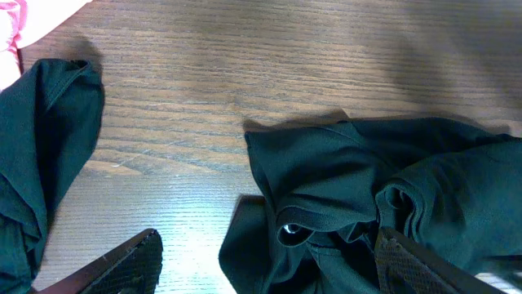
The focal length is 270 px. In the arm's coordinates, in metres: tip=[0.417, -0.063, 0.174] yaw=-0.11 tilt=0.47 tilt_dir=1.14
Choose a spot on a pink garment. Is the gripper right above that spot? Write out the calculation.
Pink garment: pixel (31, 17)
Where the gripper would land: (233, 178)
Error right in the picture ≈ -0.181 m
Error up in the picture ≈ 0.147 m
Picture right, in the arm's axes = (cos(yaw), sin(yaw)) = (cos(-0.11), sin(-0.11)) = (0.994, -0.110)
Picture up, in the arm's axes = (-sin(yaw), cos(yaw)) = (0.110, 0.994)
Move = error right × picture right + error up × picture up = -0.181 × (0.994, -0.110) + 0.147 × (0.110, 0.994) = (-0.164, 0.166) m
Target = tip + move = (0.417, -0.063) + (-0.164, 0.166) = (0.253, 0.103) m
Distance to move = √((-0.164)² + 0.166²) = 0.233 m
Lined up (within 0.02 m)? 0.233 ≥ 0.02, so no
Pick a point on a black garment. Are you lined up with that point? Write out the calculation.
Black garment: pixel (416, 175)
Where the gripper would land: (233, 178)
Error right in the picture ≈ 0.164 m
Error up in the picture ≈ 0.007 m
Picture right, in the arm's axes = (cos(yaw), sin(yaw)) = (cos(-0.11), sin(-0.11)) = (0.994, -0.110)
Picture up, in the arm's axes = (-sin(yaw), cos(yaw)) = (0.110, 0.994)
Move = error right × picture right + error up × picture up = 0.164 × (0.994, -0.110) + 0.007 × (0.110, 0.994) = (0.164, -0.011) m
Target = tip + move = (0.417, -0.063) + (0.164, -0.011) = (0.581, -0.074) m
Distance to move = √(0.164² + (-0.011)²) = 0.164 m
Lined up (within 0.02 m)? 0.164 ≥ 0.02, so no
